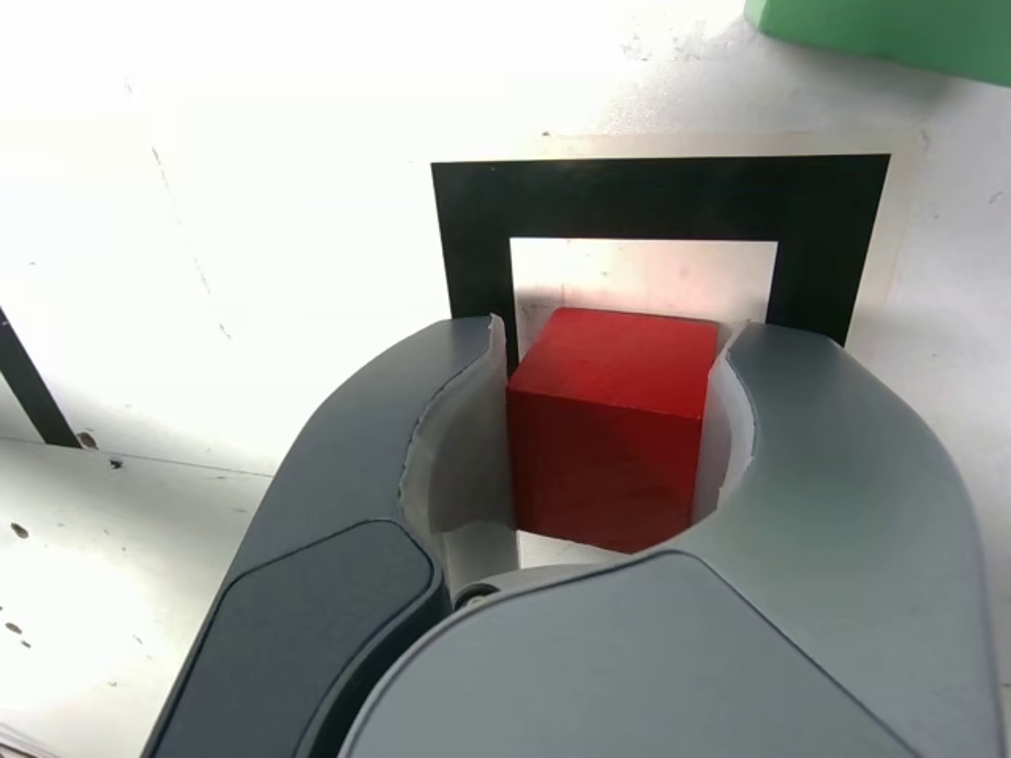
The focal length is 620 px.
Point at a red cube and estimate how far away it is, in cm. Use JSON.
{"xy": [608, 427], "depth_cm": 11.9}
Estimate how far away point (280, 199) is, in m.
0.163
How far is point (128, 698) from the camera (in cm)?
38.4
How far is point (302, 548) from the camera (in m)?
0.074
